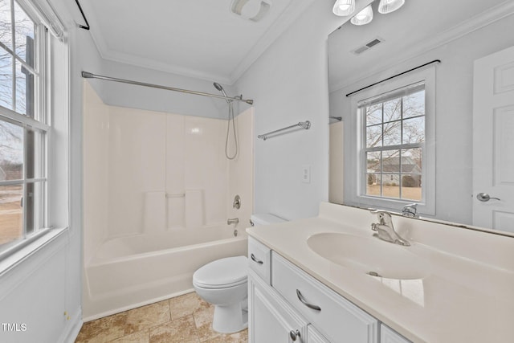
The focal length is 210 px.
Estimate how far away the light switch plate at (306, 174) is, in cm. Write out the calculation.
Endpoints: (306, 164), (306, 182)
Actual size ≈ 12.8 cm
Apparent size = 182 − 164 = 18 px
Distance from the camera = focal length × actual size ÷ apparent size = 210 × 12.8 ÷ 18 = 149.3 cm
